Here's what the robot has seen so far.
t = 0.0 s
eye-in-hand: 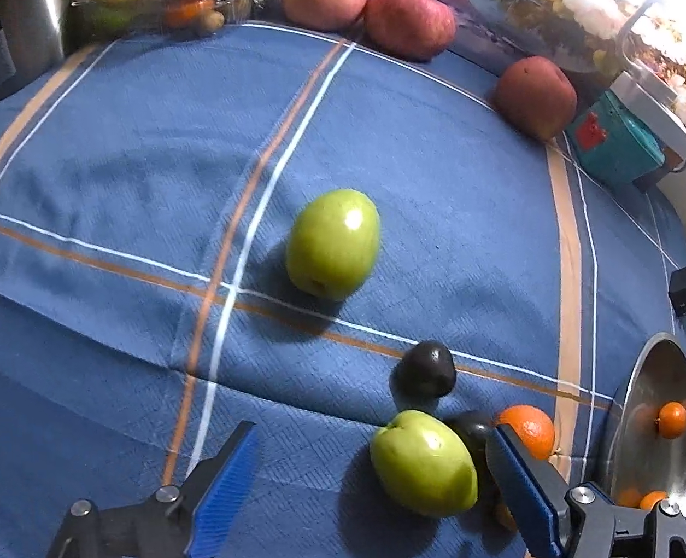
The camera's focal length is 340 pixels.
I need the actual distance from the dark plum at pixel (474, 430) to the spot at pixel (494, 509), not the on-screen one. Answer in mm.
approximately 59 mm
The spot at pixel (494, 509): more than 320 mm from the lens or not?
no
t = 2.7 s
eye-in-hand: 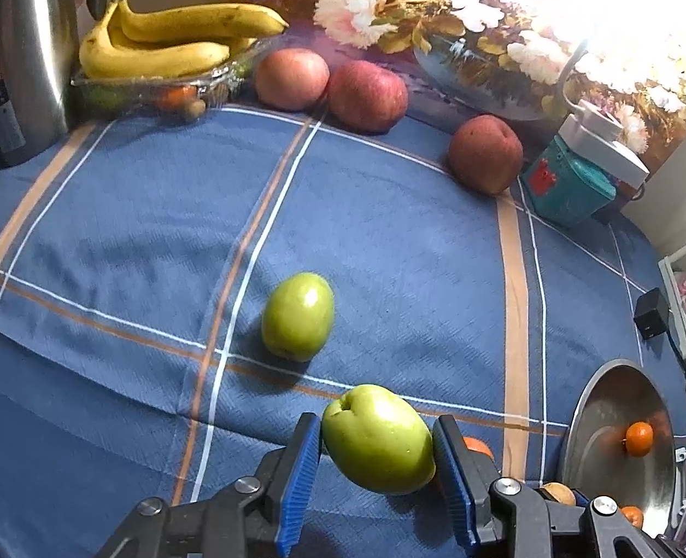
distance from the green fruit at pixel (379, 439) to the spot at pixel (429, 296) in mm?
approximately 148 mm
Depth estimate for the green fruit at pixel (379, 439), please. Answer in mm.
approximately 101 mm
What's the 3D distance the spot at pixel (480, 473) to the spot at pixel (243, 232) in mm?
approximately 203 mm
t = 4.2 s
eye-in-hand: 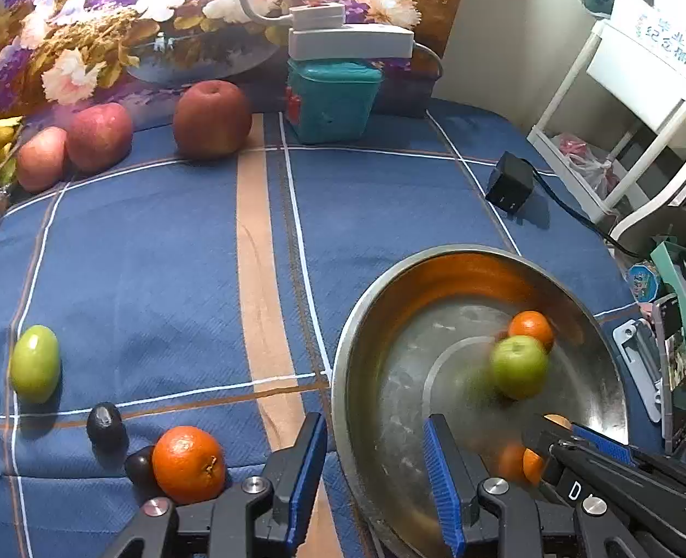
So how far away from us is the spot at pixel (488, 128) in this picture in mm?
approximately 444 mm
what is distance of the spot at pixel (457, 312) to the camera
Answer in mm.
approximately 235 mm
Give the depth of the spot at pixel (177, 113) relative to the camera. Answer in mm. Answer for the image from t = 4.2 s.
approximately 251 mm
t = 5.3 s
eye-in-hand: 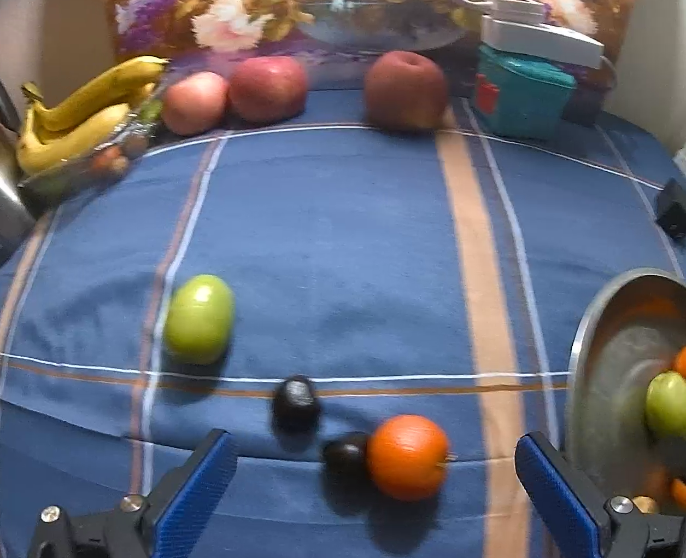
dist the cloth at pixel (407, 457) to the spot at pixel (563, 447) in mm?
approximately 103 mm
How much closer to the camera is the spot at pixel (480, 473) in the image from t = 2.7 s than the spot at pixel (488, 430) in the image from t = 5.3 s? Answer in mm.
77 mm
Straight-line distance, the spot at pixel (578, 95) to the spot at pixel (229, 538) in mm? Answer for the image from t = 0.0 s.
approximately 480 mm
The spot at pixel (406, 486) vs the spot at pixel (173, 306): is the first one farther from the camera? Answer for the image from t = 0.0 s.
no
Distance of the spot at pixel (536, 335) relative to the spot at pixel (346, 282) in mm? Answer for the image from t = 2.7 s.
approximately 165 mm
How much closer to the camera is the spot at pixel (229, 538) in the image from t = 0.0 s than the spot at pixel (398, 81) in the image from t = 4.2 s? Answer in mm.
257 mm
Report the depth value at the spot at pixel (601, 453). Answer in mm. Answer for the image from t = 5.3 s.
approximately 137 mm
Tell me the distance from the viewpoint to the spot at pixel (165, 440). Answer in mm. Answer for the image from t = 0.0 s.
approximately 114 mm
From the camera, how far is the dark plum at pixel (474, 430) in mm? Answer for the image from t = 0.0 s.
approximately 129 mm
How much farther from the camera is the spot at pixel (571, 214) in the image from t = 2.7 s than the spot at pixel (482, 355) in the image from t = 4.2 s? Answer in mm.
99 mm
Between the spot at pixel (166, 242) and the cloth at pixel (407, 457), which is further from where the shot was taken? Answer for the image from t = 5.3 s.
the spot at pixel (166, 242)
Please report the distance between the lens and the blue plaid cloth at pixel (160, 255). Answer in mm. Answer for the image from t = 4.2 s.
approximately 222 mm
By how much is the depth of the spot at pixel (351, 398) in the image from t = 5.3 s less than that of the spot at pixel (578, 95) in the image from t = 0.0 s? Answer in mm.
105 mm
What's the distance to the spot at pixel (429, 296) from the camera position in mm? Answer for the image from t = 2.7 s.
approximately 234 mm
